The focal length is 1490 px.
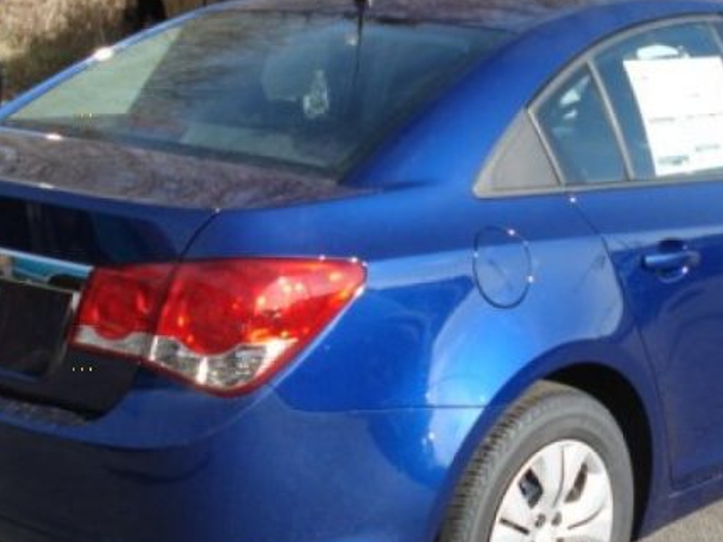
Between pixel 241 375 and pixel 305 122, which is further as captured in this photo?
pixel 305 122

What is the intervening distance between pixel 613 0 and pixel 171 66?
130 cm

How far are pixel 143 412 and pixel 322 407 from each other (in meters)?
0.37

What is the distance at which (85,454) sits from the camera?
3.16 meters

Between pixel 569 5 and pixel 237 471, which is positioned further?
pixel 569 5

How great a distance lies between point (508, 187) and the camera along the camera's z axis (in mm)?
3578

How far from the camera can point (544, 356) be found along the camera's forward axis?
342 cm

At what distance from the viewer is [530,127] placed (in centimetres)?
370

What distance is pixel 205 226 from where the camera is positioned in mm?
3158

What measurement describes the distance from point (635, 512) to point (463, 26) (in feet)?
4.57

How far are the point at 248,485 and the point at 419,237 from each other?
2.19 ft

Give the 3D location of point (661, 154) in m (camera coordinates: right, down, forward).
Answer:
(0.82, -0.32, 4.03)

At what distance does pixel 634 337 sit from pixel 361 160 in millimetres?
820

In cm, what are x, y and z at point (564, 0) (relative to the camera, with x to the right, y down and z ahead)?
(58, -77, 425)

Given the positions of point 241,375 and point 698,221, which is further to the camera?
point 698,221

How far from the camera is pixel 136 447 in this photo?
309cm

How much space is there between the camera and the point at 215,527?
3.10m

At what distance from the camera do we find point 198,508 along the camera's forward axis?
3.09 meters

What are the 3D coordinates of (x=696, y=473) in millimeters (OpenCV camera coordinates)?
(917, 554, 4041)

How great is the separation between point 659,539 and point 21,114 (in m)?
2.30

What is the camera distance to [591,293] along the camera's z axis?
11.7 ft
